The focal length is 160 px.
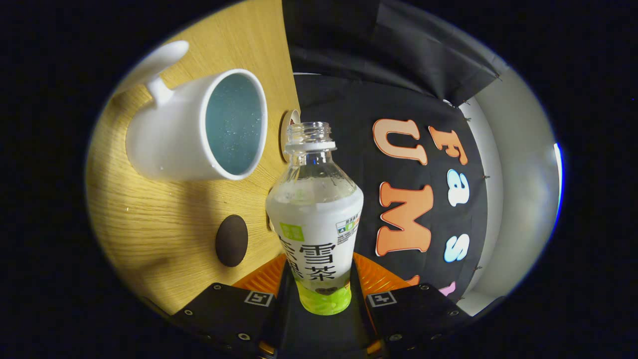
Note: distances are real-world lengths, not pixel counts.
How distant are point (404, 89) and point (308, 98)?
0.712 m

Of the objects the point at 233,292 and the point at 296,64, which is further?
the point at 296,64

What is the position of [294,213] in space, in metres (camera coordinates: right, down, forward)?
(-0.013, 0.015, 0.074)

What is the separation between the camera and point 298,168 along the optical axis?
8.5cm

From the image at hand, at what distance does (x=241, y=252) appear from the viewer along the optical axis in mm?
221

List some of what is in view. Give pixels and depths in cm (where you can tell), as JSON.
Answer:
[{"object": "light wooden table", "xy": [164, 239]}, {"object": "cup", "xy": [197, 127], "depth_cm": 4.2}, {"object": "pale plain wall", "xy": [523, 164]}, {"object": "bottle", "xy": [315, 214], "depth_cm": 7.3}]

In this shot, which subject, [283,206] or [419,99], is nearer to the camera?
[283,206]

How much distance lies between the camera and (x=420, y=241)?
606 millimetres

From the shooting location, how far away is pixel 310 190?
7.9cm

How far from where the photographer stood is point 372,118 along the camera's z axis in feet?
2.516

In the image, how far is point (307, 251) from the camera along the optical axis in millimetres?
84

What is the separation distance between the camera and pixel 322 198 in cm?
7.7

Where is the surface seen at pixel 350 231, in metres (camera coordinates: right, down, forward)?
(0.015, 0.028, 0.086)

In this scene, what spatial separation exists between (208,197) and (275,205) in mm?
143

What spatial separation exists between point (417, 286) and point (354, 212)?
0.068 meters

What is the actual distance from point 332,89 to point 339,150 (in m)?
0.481

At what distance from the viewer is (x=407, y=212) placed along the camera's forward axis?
25.05 inches

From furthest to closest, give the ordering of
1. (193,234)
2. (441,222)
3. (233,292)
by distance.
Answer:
(441,222), (193,234), (233,292)
